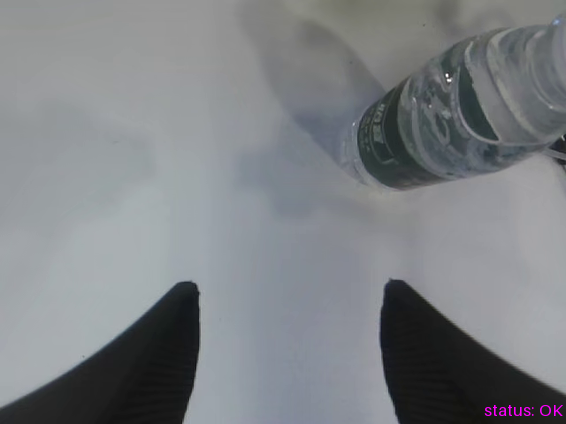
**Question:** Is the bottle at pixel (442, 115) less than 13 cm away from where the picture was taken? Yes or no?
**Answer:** No.

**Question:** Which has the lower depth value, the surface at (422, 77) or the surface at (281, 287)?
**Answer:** The surface at (422, 77).

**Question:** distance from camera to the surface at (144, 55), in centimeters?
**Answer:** Around 27.0 cm.

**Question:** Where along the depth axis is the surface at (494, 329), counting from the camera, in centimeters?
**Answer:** Around 30.3 cm.

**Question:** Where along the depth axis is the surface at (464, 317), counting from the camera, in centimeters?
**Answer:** Around 29.9 cm.

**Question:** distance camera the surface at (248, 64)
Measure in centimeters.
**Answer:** Around 28.3 cm.

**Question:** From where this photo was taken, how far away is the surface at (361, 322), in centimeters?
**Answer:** Around 28.4 cm.

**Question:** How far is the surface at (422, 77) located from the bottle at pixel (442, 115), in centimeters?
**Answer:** Around 2.4 cm.

